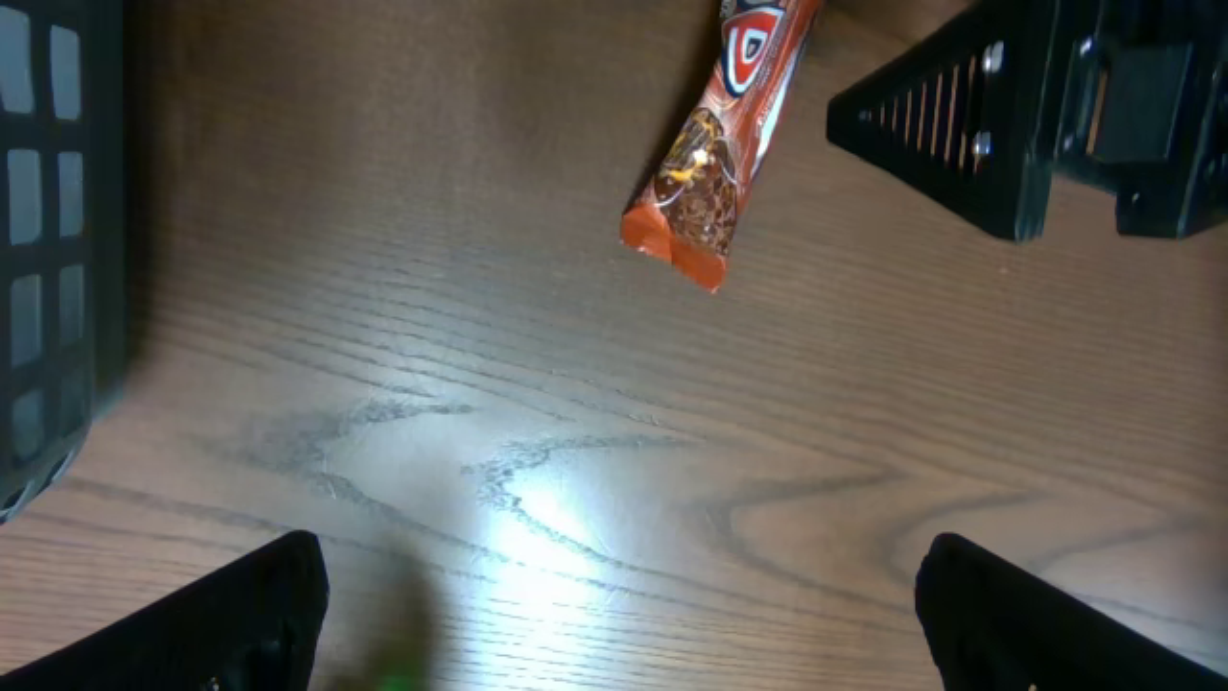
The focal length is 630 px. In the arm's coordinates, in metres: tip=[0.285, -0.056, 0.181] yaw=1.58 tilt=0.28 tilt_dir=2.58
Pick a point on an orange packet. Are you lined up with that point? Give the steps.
Orange packet: pixel (680, 221)
Going straight down, the gripper lands at: (549, 329)
Gap right in the picture ≈ 0.051 m
Gap up in the picture ≈ 0.049 m
Picture right, in the arm's axes = (cos(yaw), sin(yaw)) = (cos(1.58), sin(1.58)) = (-0.009, 1.000)
Picture up, in the arm's axes = (-sin(yaw), cos(yaw)) = (-1.000, -0.009)
Move = gap right × picture right + gap up × picture up = 0.051 × (-0.009, 1.000) + 0.049 × (-1.000, -0.009) = (-0.049, 0.051) m
Target = tip + move = (0.285, -0.056) + (-0.049, 0.051) = (0.236, -0.005) m
Distance to move = √((-0.049)² + 0.051²) = 0.071 m
Lined up (within 0.02 m)? 0.071 ≥ 0.02, so no
